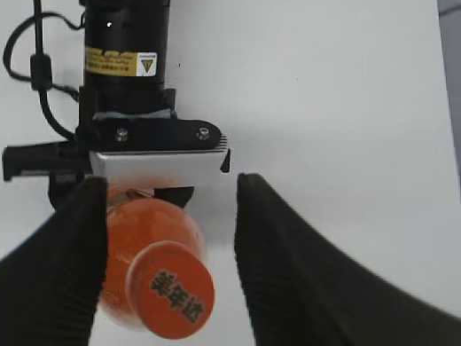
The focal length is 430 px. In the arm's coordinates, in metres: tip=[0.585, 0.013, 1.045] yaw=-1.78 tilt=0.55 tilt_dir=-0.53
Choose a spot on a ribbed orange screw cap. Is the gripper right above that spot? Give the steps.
Ribbed orange screw cap: pixel (177, 299)
Where the gripper would land: (132, 186)
Gap right in the image ≈ 0.007 m
Gap up in the image ≈ -0.032 m
Image right, in the arm's axes = (cos(yaw), sin(yaw)) = (cos(-1.78), sin(-1.78)) = (-0.208, -0.978)
Image up, in the arm's axes = (-sin(yaw), cos(yaw)) = (0.978, -0.208)
Move = gap right × image right + gap up × image up = 0.007 × (-0.208, -0.978) + (-0.032) × (0.978, -0.208) = (-0.033, 0.000) m
New position = tip + move = (0.585, 0.013) + (-0.033, 0.000) = (0.552, 0.013) m
Length of the move = √((-0.033)² + 0.000²) = 0.033 m
Lined up (within 0.02 m)? 0.033 ≥ 0.02, so no
